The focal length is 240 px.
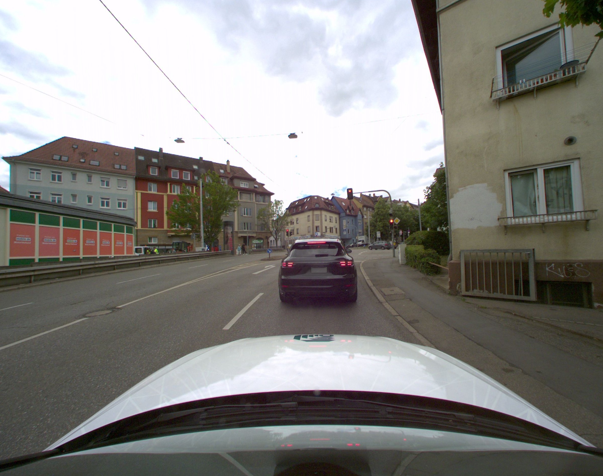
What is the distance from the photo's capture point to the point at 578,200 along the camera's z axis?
16.0ft

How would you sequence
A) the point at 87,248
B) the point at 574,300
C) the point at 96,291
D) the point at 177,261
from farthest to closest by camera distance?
the point at 177,261
the point at 87,248
the point at 96,291
the point at 574,300

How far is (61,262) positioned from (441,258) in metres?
16.7

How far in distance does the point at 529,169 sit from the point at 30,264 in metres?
19.6

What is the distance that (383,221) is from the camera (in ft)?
205

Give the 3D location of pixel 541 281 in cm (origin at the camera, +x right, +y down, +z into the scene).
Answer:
(544, 96, 533)

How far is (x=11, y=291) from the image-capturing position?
31.1 feet

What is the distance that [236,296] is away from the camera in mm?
7056

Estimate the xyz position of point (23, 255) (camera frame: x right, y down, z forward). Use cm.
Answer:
(-1293, 80, 1192)

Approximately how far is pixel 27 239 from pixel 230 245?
74.5ft

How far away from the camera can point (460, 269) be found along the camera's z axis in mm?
5897

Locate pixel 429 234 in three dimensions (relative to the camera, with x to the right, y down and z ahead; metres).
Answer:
(8.27, -0.20, 15.49)

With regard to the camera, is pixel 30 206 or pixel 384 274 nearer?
pixel 384 274

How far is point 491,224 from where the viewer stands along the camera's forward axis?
5.71 m

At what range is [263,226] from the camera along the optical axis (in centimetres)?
5854

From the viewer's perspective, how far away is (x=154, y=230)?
45365mm

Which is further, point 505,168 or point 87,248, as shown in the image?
point 87,248

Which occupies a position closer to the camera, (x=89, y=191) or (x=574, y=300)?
(x=574, y=300)

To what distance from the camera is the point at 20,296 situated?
27.2ft

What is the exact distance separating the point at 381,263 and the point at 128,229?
18.5m

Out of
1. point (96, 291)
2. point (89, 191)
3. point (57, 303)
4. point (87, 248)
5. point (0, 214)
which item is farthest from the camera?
point (89, 191)

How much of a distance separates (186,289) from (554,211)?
33.5 ft

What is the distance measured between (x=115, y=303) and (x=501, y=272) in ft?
31.6
